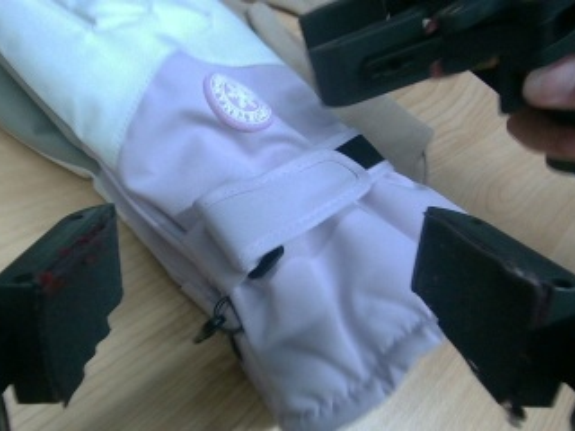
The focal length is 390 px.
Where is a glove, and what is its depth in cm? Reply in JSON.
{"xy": [277, 223], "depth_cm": 12.7}
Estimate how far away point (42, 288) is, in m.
0.065
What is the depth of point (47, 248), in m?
0.076
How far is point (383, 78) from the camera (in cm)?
13.8
